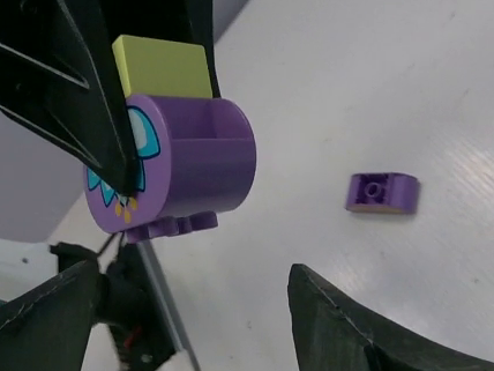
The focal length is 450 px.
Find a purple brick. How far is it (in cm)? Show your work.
Location: (376, 193)
Opposite edges: (349, 193), (418, 193)
Size in pixels = 418 - 349 = 69 px
Actual size: about 5.8 cm
Depth = focal length * actual size / size in pixels = 450 * 5.8 / 69 = 37.8 cm
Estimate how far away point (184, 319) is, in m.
0.559
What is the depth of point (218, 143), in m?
0.135
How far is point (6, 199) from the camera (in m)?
0.790
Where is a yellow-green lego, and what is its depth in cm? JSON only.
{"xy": [156, 67], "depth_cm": 14.4}
